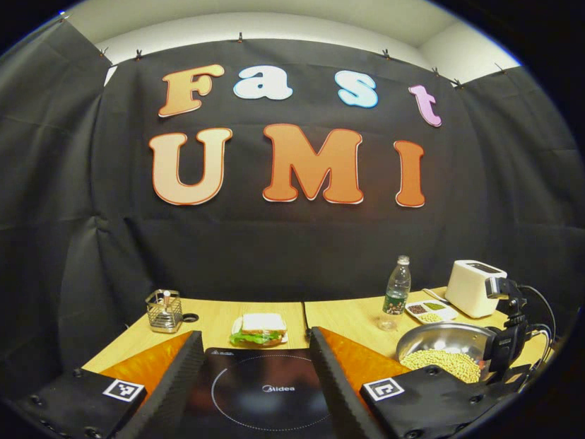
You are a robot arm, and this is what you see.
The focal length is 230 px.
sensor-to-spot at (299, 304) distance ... 72.5 centimetres.
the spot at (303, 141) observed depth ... 73.3 centimetres.
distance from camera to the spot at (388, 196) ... 73.0 centimetres.
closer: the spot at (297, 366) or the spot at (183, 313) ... The spot at (297, 366).
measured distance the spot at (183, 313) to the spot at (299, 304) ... 38.9 centimetres.
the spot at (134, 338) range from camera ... 38.4 centimetres.
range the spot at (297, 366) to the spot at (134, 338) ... 40.7 centimetres.
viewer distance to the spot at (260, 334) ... 45.7 centimetres.
